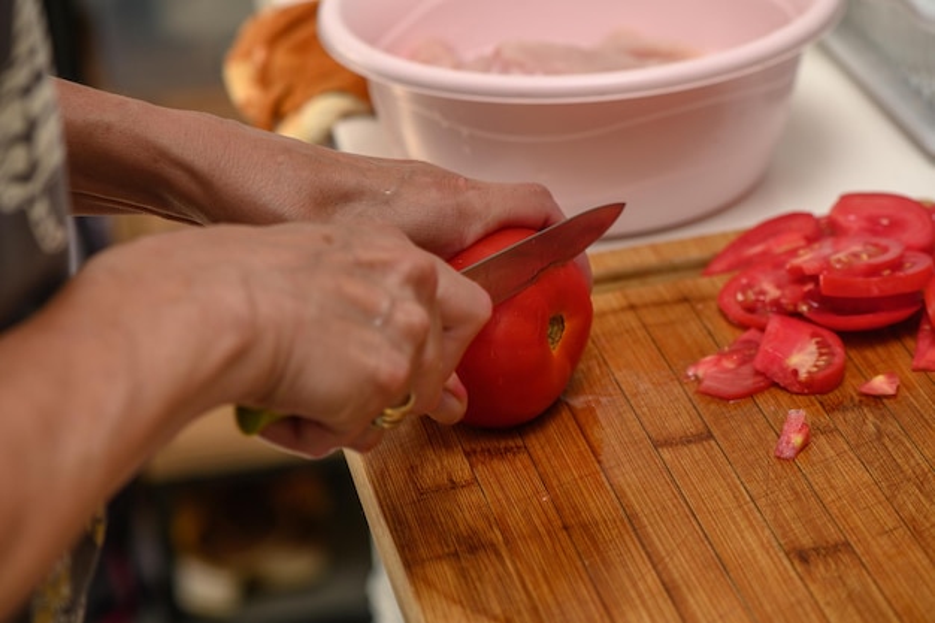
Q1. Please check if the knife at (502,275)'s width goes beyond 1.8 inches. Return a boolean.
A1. False

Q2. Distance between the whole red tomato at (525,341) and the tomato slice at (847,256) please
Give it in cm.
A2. 17.1

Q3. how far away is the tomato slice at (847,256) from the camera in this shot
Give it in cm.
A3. 91.4

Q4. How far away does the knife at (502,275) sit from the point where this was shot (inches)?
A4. 32.6

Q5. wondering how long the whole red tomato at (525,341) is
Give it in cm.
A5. 8.4

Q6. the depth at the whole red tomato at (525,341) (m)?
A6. 0.842

